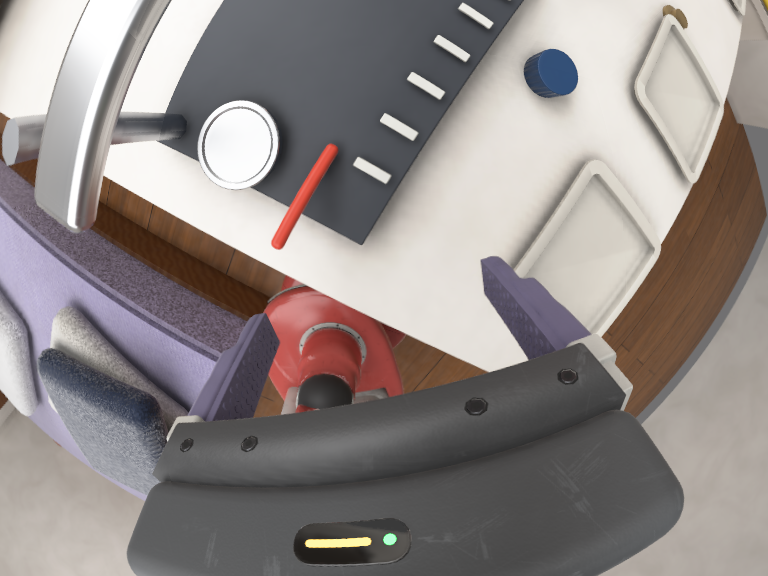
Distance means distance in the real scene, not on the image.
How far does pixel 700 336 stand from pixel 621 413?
2850 mm

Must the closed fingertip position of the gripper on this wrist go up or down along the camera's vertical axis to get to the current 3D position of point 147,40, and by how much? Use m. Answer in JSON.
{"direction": "up", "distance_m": 0.079}

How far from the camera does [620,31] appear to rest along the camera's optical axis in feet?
0.59

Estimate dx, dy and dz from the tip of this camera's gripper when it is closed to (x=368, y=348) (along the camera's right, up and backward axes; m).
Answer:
(-0.033, -0.141, -0.594)

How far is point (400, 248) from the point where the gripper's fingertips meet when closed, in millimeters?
143

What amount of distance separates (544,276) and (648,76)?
0.883ft

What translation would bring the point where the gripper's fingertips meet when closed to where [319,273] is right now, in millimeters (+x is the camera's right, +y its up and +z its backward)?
(-57, 22, -141)

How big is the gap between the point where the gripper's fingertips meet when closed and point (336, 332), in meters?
0.56

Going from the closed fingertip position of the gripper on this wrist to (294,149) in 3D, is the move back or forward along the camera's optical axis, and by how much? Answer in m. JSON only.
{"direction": "forward", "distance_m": 0.067}

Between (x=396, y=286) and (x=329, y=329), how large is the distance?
1.416ft

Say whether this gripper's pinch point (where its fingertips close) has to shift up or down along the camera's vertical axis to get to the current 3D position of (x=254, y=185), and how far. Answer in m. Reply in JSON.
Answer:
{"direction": "up", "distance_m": 0.090}

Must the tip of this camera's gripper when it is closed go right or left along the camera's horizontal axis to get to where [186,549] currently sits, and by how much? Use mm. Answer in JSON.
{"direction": "left", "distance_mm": 32}

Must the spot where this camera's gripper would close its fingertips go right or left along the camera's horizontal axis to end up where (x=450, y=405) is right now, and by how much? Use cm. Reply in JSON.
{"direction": "right", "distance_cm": 1.8}

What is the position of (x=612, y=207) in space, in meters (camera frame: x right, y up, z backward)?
(0.254, 0.089, -0.269)

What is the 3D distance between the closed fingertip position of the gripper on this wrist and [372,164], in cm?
12.5

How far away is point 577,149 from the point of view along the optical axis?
0.24 meters

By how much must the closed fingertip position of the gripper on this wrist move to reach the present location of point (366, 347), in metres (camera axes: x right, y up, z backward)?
(-0.038, -0.138, -0.593)

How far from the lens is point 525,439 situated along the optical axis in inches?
1.82

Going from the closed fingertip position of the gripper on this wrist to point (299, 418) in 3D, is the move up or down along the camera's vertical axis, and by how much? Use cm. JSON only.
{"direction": "down", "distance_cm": 2.2}

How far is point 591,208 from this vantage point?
270 millimetres
